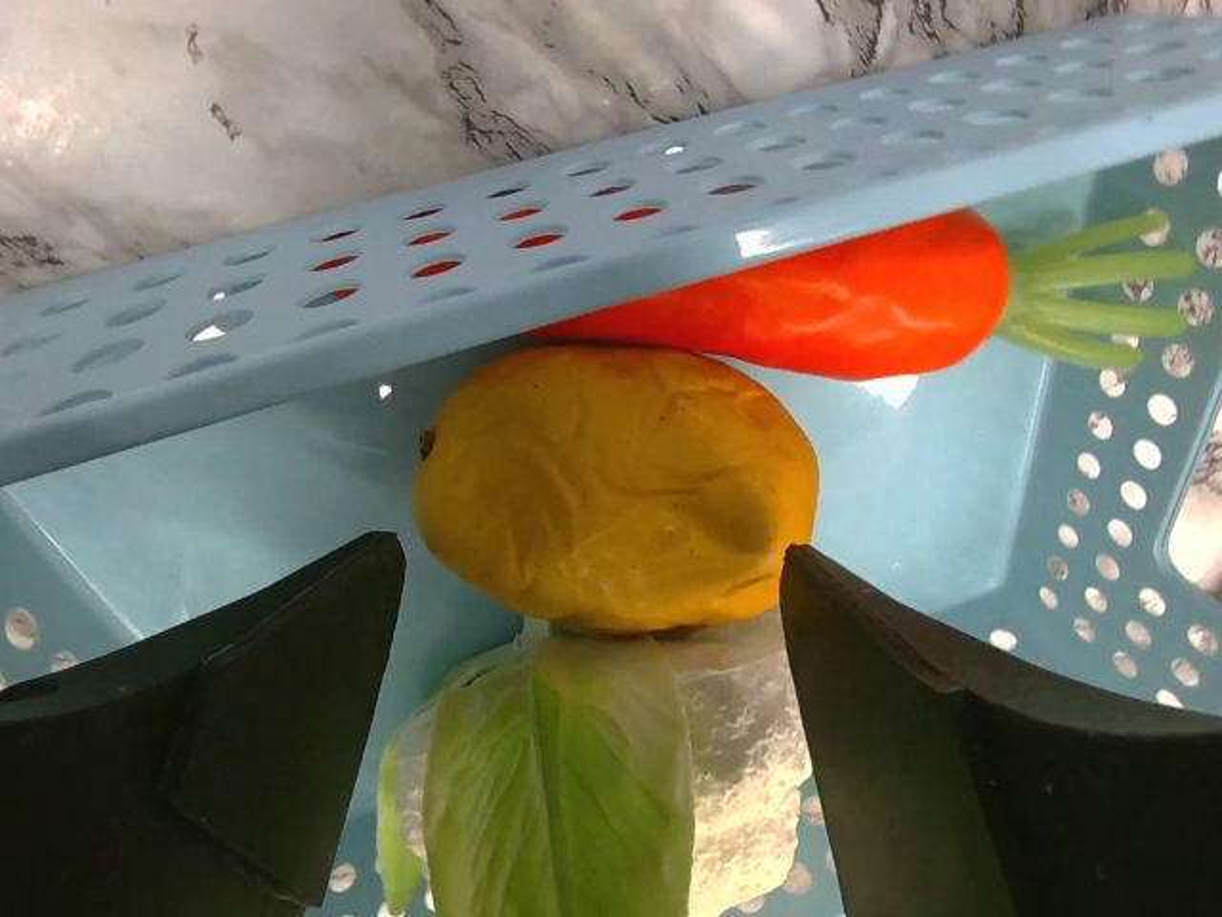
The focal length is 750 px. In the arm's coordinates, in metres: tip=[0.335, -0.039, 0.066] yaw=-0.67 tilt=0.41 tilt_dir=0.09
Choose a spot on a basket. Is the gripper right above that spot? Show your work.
Basket: pixel (214, 405)
Spot straight below the gripper: (584, 561)
Error right in the image ≈ -0.046 m
Error up in the image ≈ 0.062 m
Image right, in the arm's axes = (cos(yaw), sin(yaw)) = (cos(-0.67), sin(-0.67)) = (0.784, -0.621)
Image up, in the arm's axes = (-sin(yaw), cos(yaw)) = (0.621, 0.784)
Move = error right · image right + error up · image up = -0.046 · (0.784, -0.621) + 0.062 · (0.621, 0.784) = (0.002, 0.077) m
Target = tip + move = (0.335, -0.039) + (0.002, 0.077) = (0.337, 0.038) m
Distance to move = √(0.002² + 0.077²) = 0.077 m
Lined up (within 0.02 m)? 0.077 ≥ 0.02, so no
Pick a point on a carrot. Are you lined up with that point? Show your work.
Carrot: pixel (898, 300)
Spot straight below the gripper: (584, 561)
Error right in the image ≈ 0.070 m
Error up in the image ≈ 0.042 m
Image right, in the arm's axes = (cos(yaw), sin(yaw)) = (cos(-0.67), sin(-0.67)) = (0.784, -0.621)
Image up, in the arm's axes = (-sin(yaw), cos(yaw)) = (0.621, 0.784)
Move = error right · image right + error up · image up = 0.070 · (0.784, -0.621) + 0.042 · (0.621, 0.784) = (0.081, -0.011) m
Target = tip + move = (0.335, -0.039) + (0.081, -0.011) = (0.416, -0.050) m
Distance to move = √(0.081² + (-0.011)²) = 0.082 m
Lined up (within 0.02 m)? 0.082 ≥ 0.02, so no
